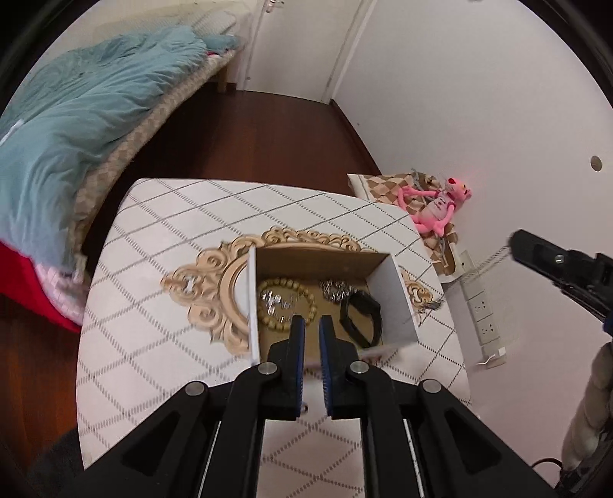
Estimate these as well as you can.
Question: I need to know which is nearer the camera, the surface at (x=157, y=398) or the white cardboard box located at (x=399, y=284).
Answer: the surface at (x=157, y=398)

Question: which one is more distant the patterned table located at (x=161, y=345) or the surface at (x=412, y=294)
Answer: the surface at (x=412, y=294)

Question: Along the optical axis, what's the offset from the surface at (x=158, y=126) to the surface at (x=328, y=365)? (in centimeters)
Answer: -43.3 cm

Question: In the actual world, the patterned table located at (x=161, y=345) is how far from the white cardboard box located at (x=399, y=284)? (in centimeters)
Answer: 29.2 cm

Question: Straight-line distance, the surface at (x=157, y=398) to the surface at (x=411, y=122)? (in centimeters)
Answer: 138.5 cm

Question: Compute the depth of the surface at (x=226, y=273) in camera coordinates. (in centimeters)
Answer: 29.2 cm

